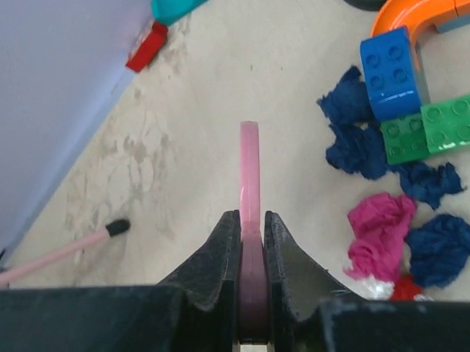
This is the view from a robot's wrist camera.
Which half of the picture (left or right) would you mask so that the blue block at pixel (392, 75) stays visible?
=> left
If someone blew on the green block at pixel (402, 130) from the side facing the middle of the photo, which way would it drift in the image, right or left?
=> right
